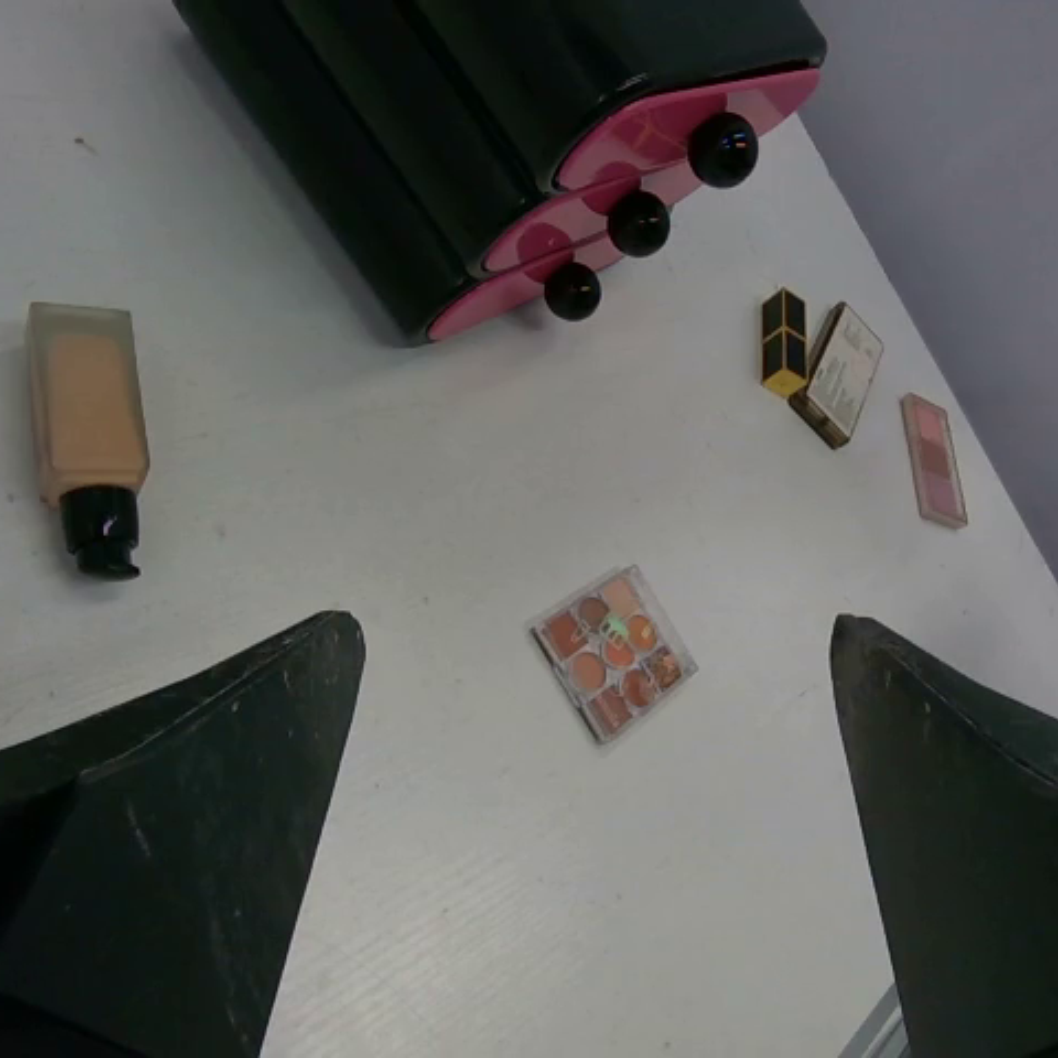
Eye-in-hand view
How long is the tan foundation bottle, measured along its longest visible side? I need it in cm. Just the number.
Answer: 10.0
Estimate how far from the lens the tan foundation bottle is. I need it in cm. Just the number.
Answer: 29.9
